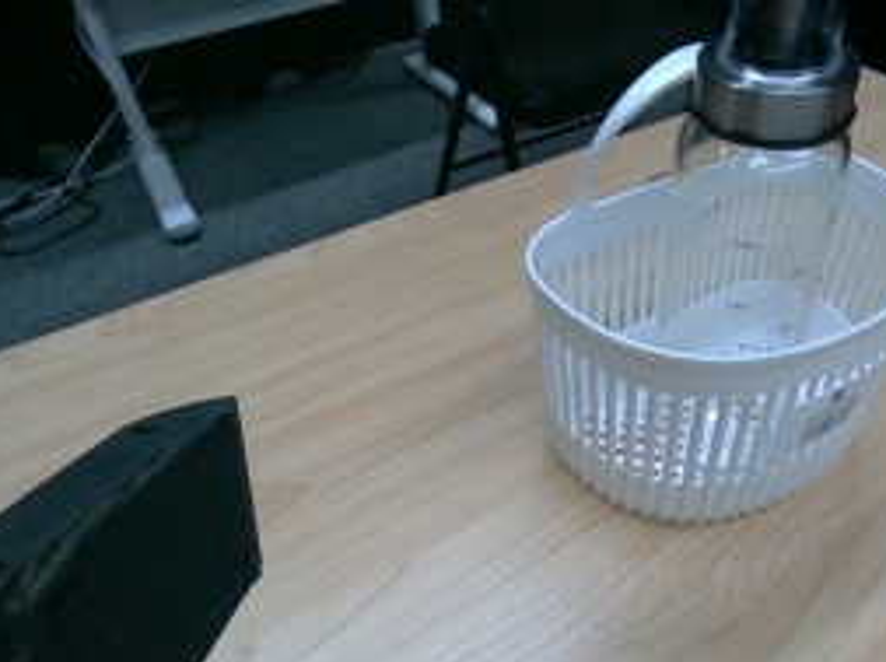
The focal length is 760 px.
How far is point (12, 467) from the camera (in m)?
0.350
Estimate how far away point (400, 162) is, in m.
1.760
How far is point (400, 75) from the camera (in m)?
2.087
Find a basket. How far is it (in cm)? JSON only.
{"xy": [733, 362], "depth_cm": 23.9}
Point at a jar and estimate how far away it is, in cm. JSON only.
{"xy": [768, 180], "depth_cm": 23.5}
